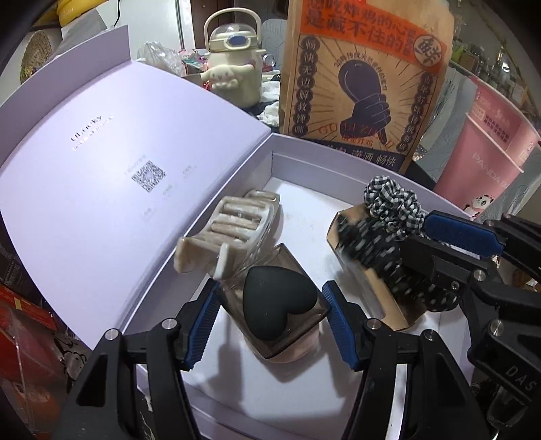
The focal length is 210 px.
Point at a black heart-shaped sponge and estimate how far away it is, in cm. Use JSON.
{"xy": [275, 292], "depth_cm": 8.5}
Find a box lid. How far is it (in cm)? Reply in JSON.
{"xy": [117, 171], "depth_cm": 11.0}
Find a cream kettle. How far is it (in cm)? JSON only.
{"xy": [235, 63], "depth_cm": 24.0}
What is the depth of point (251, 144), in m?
0.163
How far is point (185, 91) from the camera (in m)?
0.157
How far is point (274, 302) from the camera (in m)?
0.083
